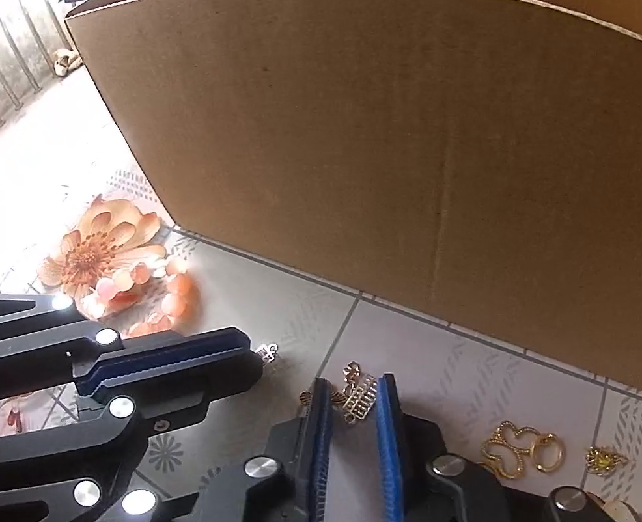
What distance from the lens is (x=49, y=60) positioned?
175.6 centimetres

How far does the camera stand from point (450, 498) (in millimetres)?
68

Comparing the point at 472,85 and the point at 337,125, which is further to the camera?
the point at 337,125

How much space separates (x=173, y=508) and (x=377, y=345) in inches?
3.54

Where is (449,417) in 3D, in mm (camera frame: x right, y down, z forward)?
(42, 51, 119)

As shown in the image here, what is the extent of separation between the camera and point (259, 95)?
0.09 meters

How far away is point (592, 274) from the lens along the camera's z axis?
0.263 ft

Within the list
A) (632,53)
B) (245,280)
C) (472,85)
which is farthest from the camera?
(245,280)

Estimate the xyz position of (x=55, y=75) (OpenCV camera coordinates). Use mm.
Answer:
(-1578, -1122, 1802)

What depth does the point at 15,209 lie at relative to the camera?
0.23 meters

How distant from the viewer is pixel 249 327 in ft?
0.49

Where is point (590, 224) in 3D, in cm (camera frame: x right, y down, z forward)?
(5.6, -0.9, 7.0)

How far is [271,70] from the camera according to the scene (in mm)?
80

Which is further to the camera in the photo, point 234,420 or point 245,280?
point 245,280

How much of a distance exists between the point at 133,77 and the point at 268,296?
0.313 feet

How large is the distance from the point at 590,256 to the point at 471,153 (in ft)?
0.12

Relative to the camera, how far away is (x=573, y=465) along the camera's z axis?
100mm

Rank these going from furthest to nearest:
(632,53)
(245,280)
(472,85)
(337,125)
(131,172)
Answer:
(131,172), (245,280), (337,125), (472,85), (632,53)

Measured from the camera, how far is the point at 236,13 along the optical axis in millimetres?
70

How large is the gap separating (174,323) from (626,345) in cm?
16.4

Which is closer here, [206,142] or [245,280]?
[206,142]

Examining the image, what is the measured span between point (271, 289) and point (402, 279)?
0.182 feet

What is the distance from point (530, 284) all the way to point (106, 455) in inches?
4.73
